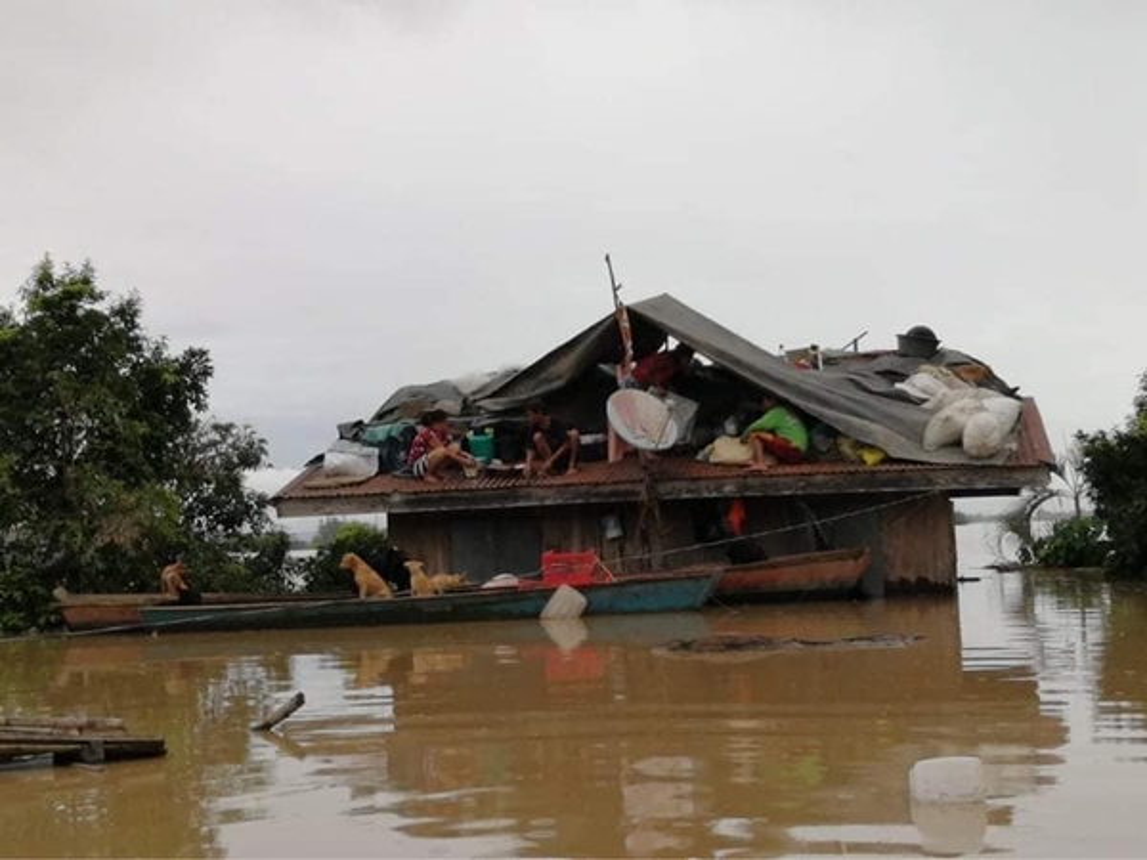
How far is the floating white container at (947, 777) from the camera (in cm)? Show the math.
Opposite edges: (908, 781), (986, 778)
Real size ≈ 28.7 cm
Size in the image = √((986 - 908)² + (781 - 778)²) = 78 px
Focal length ≈ 1360 px
Distance from the camera = focal length × real size / size in the image = 1360 × 28.7 / 78 = 500.4 cm
